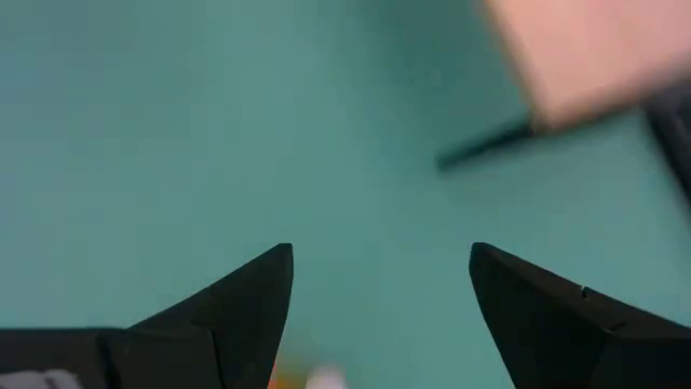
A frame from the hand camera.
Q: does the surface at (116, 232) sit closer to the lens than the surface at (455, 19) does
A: yes
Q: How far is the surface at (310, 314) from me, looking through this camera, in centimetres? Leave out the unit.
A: 28.5
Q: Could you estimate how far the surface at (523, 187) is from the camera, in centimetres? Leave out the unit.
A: 31.6
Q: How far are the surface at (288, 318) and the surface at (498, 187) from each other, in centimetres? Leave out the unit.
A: 21.4
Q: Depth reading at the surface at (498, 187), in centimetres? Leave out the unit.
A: 31.3
